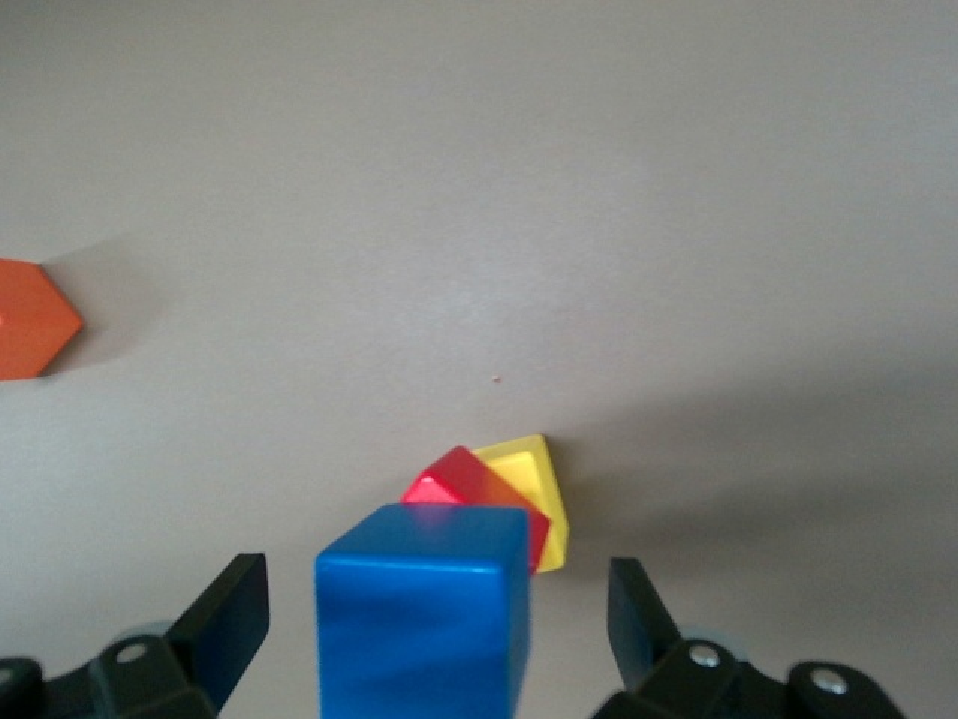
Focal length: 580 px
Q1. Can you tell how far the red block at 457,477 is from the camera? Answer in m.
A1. Judging by eye, the red block at 457,477 is 0.210 metres from the camera.

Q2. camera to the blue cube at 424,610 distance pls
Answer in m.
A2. The blue cube at 424,610 sits 0.141 metres from the camera.

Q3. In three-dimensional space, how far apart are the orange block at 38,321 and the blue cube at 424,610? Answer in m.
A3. From the orange block at 38,321 to the blue cube at 424,610 it is 0.287 metres.

